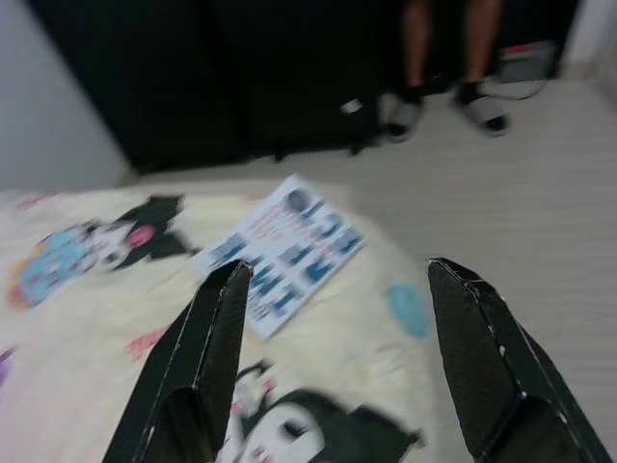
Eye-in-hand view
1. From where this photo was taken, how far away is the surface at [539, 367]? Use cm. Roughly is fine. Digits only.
7
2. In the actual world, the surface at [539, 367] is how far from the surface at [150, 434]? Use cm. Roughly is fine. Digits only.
7
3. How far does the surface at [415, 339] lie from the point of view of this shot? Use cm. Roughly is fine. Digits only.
53
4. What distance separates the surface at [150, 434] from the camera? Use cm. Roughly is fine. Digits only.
6
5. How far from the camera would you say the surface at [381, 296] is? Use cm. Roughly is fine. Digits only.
53
